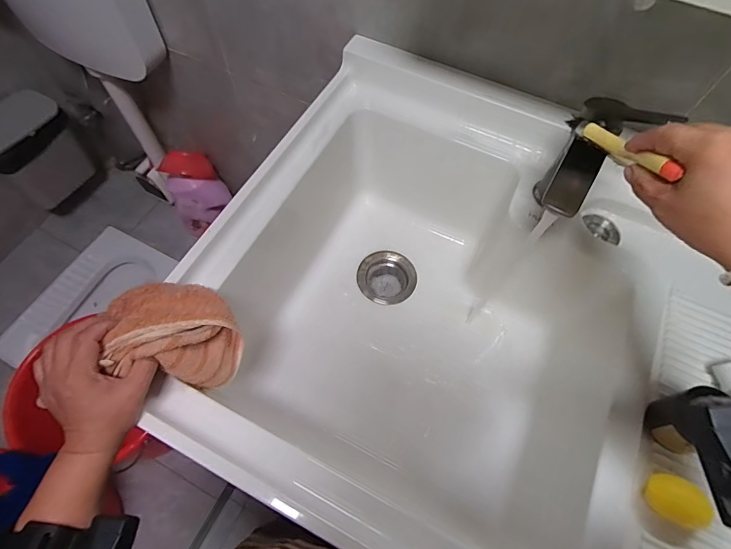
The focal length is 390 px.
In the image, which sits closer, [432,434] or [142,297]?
[142,297]

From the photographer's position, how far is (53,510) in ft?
1.109

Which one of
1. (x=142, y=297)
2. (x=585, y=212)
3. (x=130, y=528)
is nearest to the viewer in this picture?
(x=130, y=528)

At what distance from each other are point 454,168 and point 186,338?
532mm

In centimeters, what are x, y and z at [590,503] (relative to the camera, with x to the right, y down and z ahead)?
(22.6, 22.9, 39.3)

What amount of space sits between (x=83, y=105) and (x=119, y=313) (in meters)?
1.175

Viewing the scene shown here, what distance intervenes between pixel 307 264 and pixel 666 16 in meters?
0.593

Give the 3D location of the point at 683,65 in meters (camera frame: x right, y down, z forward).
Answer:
(0.389, -0.256, 0.479)

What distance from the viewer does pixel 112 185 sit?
1459 mm

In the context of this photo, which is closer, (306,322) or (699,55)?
(699,55)

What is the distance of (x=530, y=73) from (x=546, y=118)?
0.070m

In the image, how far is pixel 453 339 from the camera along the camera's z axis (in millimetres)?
678

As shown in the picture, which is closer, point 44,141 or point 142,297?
point 142,297

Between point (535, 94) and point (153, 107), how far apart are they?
1.007 meters

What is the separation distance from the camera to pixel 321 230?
72.4cm

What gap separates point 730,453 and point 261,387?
530 mm

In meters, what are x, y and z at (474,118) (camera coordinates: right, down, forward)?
(0.182, -0.260, 0.653)

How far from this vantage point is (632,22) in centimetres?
47.6

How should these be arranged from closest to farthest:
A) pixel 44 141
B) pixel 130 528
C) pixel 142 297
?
pixel 130 528 → pixel 142 297 → pixel 44 141

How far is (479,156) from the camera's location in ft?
2.252

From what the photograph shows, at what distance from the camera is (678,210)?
258 mm

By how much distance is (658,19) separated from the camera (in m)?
0.465

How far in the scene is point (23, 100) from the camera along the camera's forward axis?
1145 millimetres
